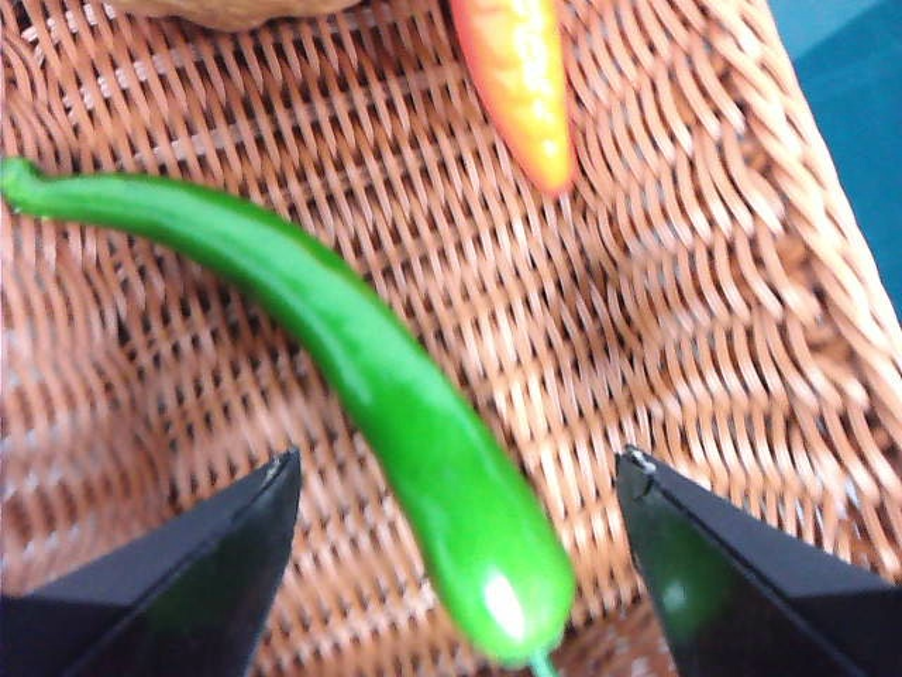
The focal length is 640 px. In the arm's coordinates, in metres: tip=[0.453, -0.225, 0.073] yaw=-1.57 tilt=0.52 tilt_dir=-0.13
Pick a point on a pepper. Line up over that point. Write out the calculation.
Pepper: at (381, 373)
Where the gripper would land: (457, 466)
Error right in the image ≈ -0.018 m
Error up in the image ≈ 0.021 m
Image right, in the arm's axes = (cos(yaw), sin(yaw)) = (cos(-1.57), sin(-1.57)) = (0.001, -1.000)
Image up, in the arm's axes = (-sin(yaw), cos(yaw)) = (1.000, 0.001)
Move = error right × image right + error up × image up = -0.018 × (0.001, -1.000) + 0.021 × (1.000, 0.001) = (0.021, 0.018) m
Goal = tip + move = (0.453, -0.225) + (0.021, 0.018) = (0.474, -0.207) m
Length of the move = √(0.021² + 0.018²) = 0.028 m
Lined up already (within 0.02 m)? 0.028 ≥ 0.02, so no
